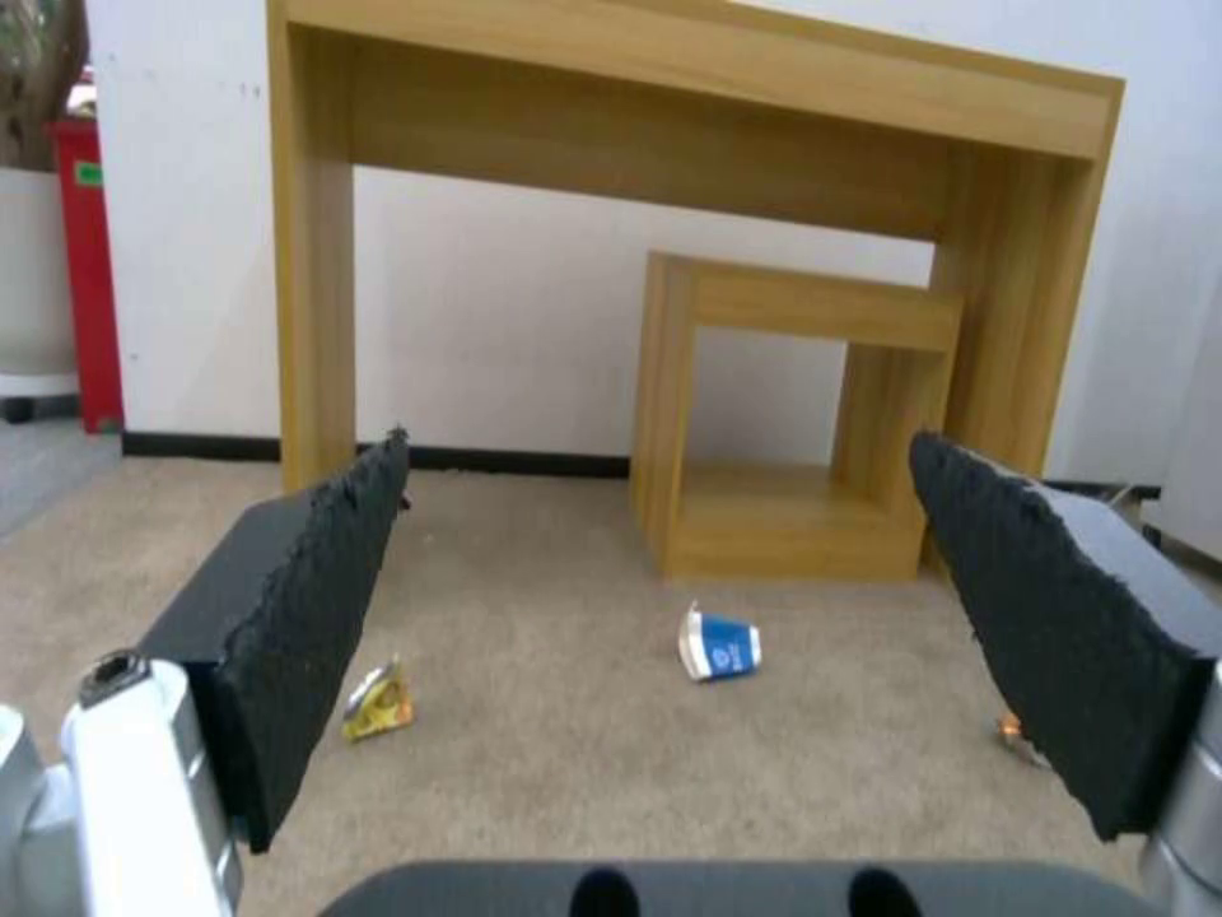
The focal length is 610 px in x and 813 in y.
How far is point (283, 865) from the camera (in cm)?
62.0
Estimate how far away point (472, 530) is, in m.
1.318
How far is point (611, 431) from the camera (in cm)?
164.9
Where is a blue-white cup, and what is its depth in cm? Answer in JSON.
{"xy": [719, 643], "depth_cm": 96.3}
